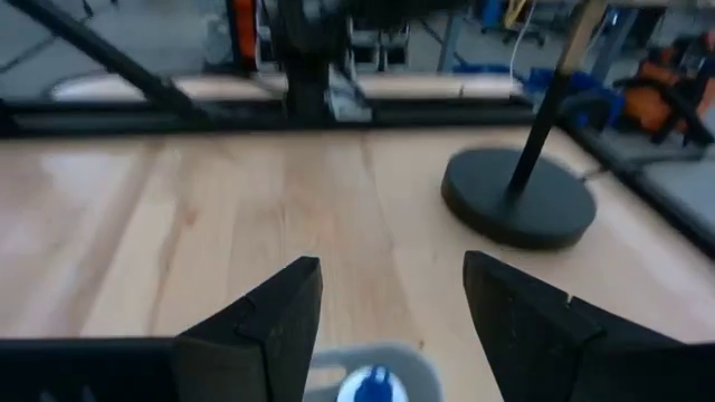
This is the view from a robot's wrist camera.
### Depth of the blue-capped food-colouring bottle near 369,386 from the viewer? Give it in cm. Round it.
Along the camera's viewing axis, the blue-capped food-colouring bottle near 369,386 is 12 cm out.

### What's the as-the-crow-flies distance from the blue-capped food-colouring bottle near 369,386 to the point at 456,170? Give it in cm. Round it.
As the crow flies, the blue-capped food-colouring bottle near 369,386 to the point at 456,170 is 30 cm.

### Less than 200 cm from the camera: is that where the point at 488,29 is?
No

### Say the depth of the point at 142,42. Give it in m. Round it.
In this image, the depth of the point at 142,42 is roughly 2.96 m.

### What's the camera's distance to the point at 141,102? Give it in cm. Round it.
From the lens, the point at 141,102 is about 46 cm away.

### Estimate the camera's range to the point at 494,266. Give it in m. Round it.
The point at 494,266 sits 0.09 m from the camera.

